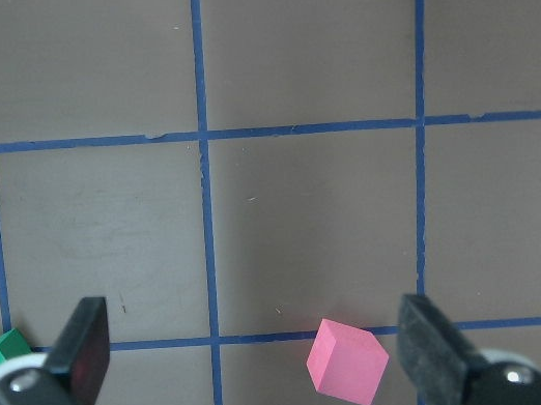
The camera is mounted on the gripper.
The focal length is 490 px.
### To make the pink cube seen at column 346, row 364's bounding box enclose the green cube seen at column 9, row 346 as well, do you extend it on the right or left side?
left

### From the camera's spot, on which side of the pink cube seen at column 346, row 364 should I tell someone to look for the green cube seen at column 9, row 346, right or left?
left

